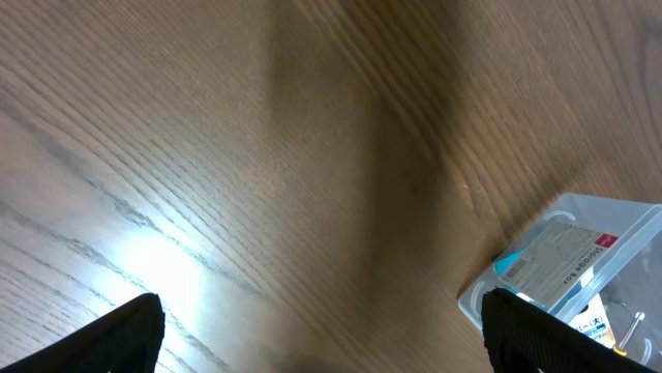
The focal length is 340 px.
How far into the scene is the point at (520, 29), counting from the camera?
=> 0.297 m
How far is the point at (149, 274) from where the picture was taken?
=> 0.255 m
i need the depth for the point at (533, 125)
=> 0.318 m
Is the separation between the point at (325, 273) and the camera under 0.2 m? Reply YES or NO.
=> NO
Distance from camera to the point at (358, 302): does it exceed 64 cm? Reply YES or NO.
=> NO
